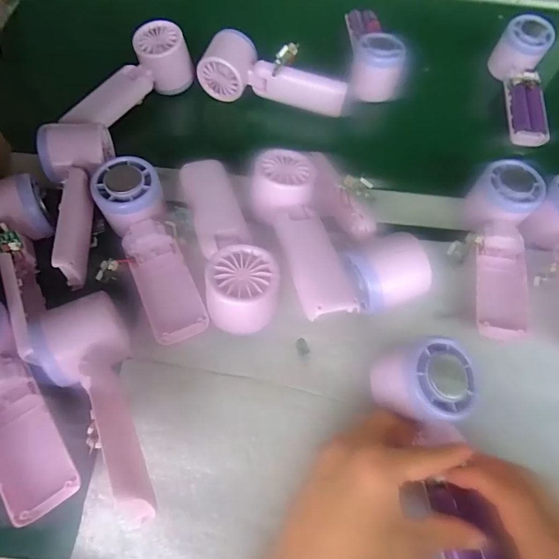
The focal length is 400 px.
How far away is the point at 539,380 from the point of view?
0.322 meters

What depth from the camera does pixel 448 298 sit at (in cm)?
35.5

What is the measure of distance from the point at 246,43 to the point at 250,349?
34.3 centimetres

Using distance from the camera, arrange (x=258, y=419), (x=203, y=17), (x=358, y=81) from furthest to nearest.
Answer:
(x=203, y=17) > (x=358, y=81) > (x=258, y=419)

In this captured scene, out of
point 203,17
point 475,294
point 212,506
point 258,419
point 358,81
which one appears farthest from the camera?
point 203,17

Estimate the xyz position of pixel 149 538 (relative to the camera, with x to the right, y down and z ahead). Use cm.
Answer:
(-8.5, 17.1, 26.5)

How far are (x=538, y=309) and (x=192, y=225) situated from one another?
0.988ft

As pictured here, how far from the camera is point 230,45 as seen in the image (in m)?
0.442

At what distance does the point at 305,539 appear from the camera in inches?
8.62

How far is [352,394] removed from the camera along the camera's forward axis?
0.306 meters

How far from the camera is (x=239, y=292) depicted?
287 millimetres

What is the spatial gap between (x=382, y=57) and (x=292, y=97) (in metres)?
0.112

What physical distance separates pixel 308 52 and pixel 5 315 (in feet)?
1.844

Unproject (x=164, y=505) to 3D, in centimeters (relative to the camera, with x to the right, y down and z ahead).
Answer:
(-7.8, 15.4, 27.4)

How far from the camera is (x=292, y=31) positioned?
613 mm

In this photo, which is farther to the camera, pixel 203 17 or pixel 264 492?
pixel 203 17

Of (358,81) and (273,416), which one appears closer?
(273,416)

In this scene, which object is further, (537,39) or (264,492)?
(537,39)

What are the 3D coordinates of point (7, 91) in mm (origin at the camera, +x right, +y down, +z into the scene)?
(-327, -226, 484)

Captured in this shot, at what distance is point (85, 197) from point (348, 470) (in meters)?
0.293

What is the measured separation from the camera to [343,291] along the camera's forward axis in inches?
11.98

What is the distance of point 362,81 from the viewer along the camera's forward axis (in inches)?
18.41

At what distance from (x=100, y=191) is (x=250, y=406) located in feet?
0.702
